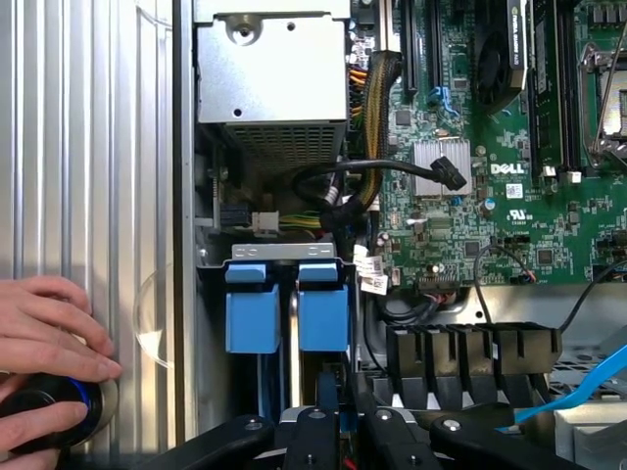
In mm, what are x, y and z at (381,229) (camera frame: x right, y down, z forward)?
(55, -8, 309)

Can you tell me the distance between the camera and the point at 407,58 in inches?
12.22

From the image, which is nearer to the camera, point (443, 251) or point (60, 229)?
point (443, 251)

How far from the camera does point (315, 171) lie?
239 millimetres

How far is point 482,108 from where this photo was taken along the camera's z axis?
314 millimetres

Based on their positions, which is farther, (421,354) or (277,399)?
(421,354)

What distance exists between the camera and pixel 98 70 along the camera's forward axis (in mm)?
341

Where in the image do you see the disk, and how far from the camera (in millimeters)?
(323, 313), 169 millimeters

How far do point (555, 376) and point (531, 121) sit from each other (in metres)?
0.199

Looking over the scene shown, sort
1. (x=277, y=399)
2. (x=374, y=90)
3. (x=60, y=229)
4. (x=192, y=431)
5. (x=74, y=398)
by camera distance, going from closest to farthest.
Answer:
(x=192, y=431) < (x=277, y=399) < (x=374, y=90) < (x=74, y=398) < (x=60, y=229)

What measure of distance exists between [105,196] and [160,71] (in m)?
0.121

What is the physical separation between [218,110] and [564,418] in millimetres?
255

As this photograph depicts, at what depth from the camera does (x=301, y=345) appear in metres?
0.168

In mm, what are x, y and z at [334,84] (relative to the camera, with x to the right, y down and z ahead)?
(9, -66, 163)

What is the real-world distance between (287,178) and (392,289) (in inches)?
4.85

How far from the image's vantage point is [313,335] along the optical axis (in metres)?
0.169

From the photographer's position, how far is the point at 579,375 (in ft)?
0.903

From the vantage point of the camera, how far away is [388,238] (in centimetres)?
30.9
